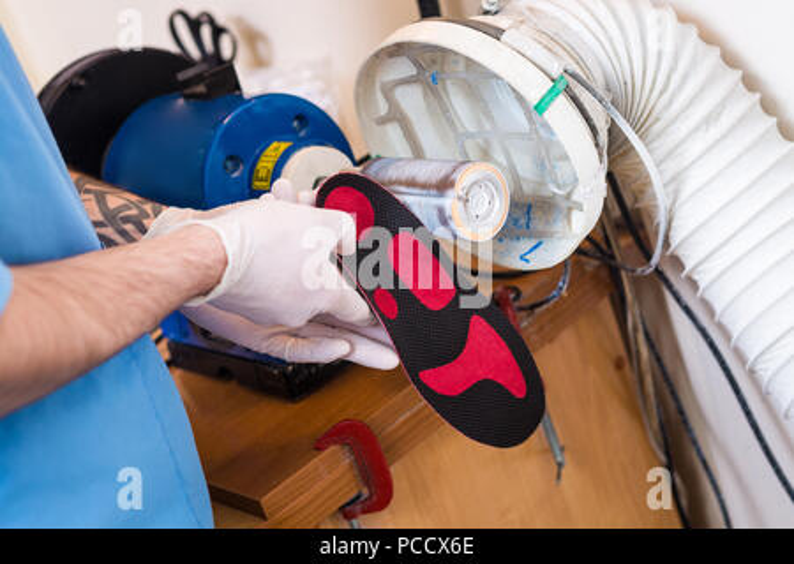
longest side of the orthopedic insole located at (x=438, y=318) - 25.2 centimeters
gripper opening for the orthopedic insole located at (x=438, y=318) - 7.5 centimeters
